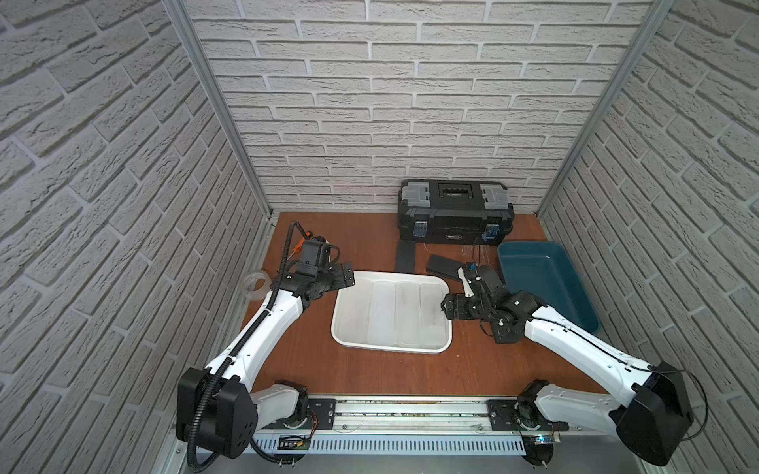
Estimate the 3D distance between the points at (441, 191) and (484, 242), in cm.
24.4
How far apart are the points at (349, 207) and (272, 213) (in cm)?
33.6
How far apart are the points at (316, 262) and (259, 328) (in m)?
0.192
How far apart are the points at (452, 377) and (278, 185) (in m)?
0.957
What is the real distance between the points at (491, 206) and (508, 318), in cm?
54.6
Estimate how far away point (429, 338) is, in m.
0.842
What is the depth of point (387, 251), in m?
1.107
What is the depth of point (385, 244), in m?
1.125
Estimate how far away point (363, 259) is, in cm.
108.1
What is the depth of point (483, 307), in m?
0.629
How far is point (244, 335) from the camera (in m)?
0.466
